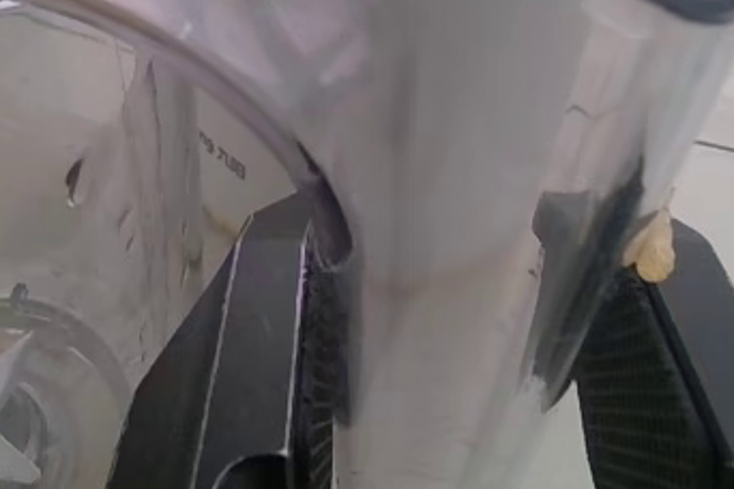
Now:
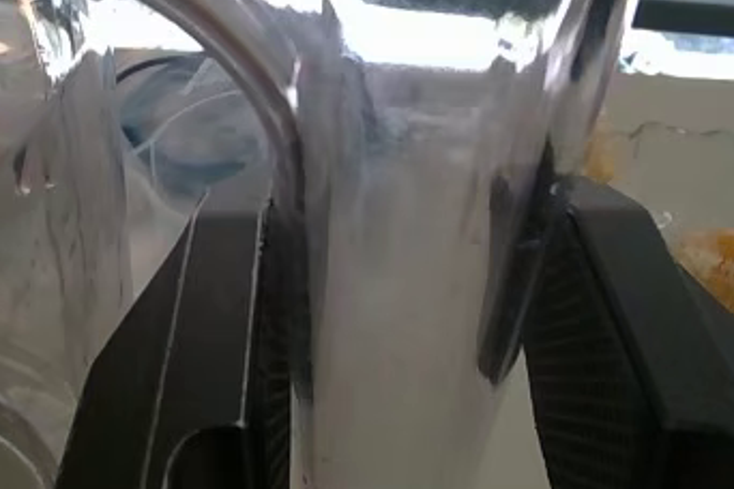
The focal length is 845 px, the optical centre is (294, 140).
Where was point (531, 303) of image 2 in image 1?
on the gripper
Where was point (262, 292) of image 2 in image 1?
on the gripper
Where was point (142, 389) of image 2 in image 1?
on the gripper
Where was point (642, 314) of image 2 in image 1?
on the gripper
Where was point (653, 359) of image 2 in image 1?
on the gripper
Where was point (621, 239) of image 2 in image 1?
on the gripper
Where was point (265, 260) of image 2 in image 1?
on the gripper
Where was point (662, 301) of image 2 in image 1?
on the gripper
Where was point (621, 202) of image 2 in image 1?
on the gripper
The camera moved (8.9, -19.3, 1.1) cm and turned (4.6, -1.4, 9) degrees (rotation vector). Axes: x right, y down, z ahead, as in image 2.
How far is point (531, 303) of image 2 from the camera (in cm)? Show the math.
In image 1: it moves with the camera, so can't triangulate
Estimated depth: about 8.1 cm
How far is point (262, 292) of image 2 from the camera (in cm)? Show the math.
In image 1: it moves with the camera, so can't triangulate
Estimated depth: about 7.1 cm
